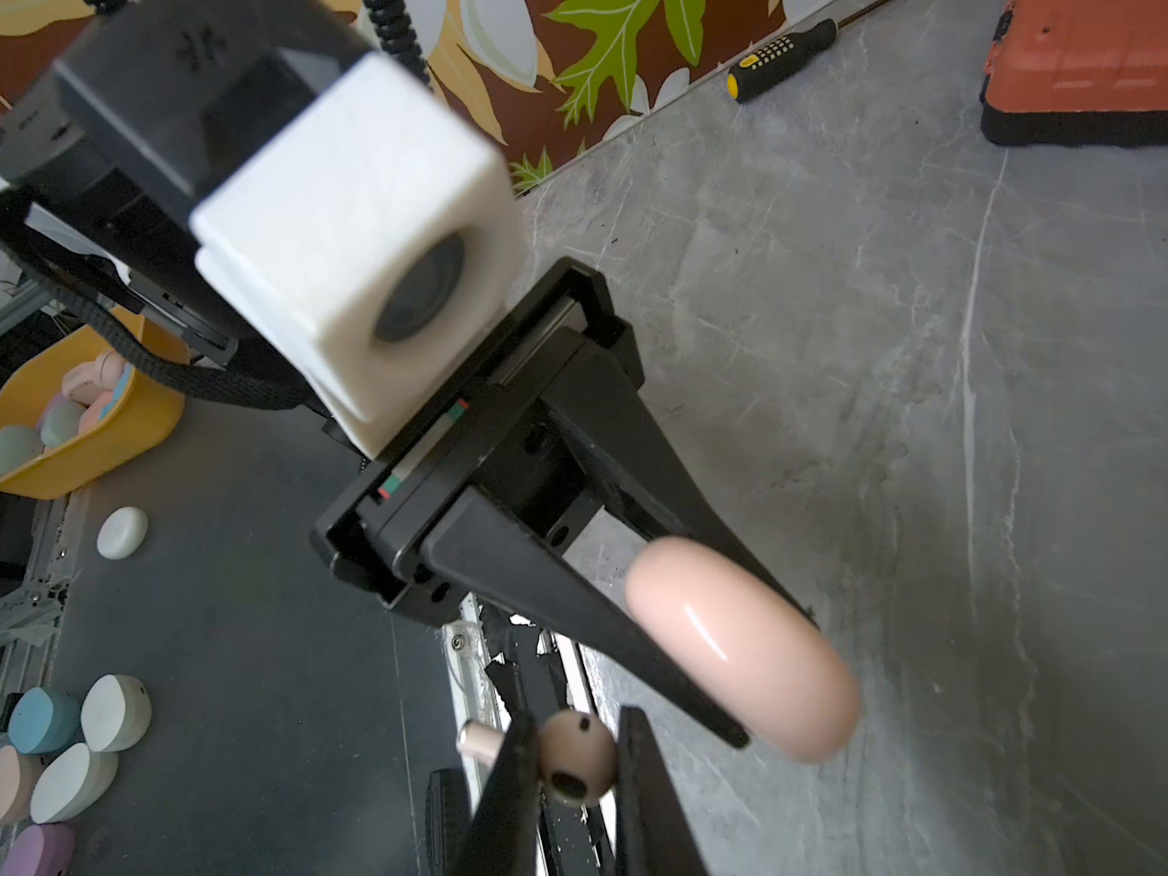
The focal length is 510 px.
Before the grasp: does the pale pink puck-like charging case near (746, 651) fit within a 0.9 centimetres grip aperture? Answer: no
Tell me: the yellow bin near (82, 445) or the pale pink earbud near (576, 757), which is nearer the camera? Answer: pale pink earbud
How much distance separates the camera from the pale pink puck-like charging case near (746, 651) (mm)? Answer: 94
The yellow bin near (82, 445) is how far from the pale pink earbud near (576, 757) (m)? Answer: 0.669
